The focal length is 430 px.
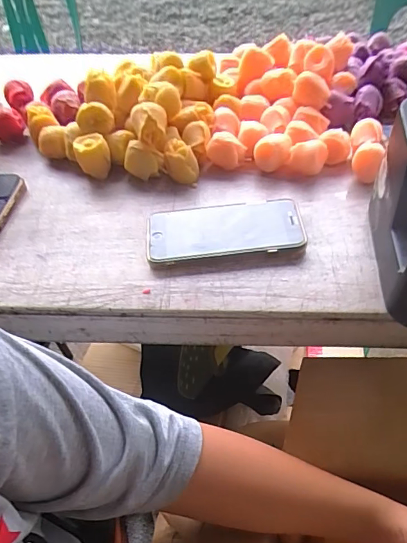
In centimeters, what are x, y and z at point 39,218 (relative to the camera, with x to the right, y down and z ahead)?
(-17.4, -4.3, 52.3)

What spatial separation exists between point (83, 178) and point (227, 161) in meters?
0.171

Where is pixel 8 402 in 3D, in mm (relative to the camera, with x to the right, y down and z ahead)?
(-99, 70, 220)

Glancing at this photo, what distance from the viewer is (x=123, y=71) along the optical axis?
68.8cm

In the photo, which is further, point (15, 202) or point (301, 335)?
point (15, 202)

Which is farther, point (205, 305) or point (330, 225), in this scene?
point (330, 225)

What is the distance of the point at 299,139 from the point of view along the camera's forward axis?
1.803ft

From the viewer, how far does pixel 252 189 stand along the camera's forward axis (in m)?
0.529

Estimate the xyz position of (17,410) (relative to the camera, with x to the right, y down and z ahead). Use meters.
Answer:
(-0.097, 0.075, 0.222)

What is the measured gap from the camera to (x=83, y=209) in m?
0.530

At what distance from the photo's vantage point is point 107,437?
0.274 m

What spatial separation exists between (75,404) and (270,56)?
0.571 meters

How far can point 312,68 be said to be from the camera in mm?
630

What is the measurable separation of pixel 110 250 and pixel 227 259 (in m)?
0.121

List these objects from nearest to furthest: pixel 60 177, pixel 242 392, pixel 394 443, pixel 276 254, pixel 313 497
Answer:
pixel 313 497, pixel 394 443, pixel 276 254, pixel 60 177, pixel 242 392

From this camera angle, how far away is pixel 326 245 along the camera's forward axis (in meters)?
0.449

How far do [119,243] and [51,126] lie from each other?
205mm

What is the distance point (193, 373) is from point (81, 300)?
286 millimetres

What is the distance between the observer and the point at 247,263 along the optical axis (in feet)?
1.431

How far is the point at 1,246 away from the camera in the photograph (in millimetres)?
491

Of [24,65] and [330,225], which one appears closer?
[330,225]

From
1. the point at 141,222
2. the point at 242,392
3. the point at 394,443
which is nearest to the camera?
the point at 394,443

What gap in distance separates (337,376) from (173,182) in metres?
0.297
